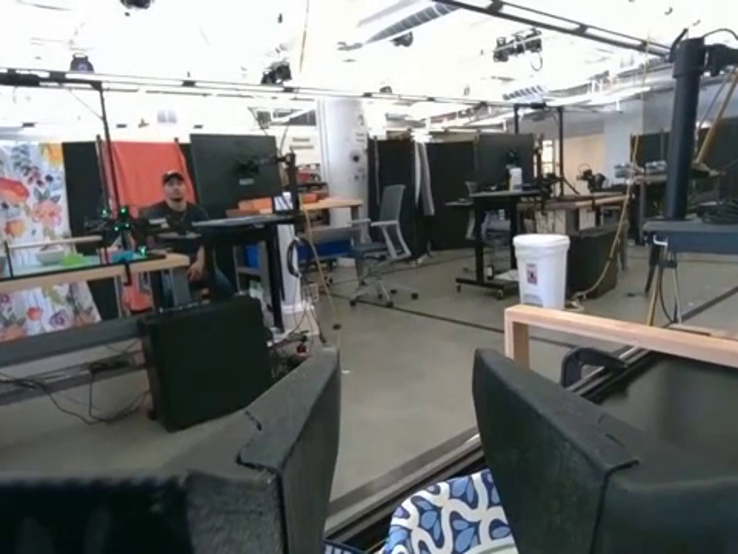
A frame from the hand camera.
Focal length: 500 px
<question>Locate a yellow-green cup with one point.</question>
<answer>I don't see any yellow-green cup in this image.</answer>
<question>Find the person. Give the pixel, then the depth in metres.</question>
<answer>[179, 208], 3.11 m</answer>
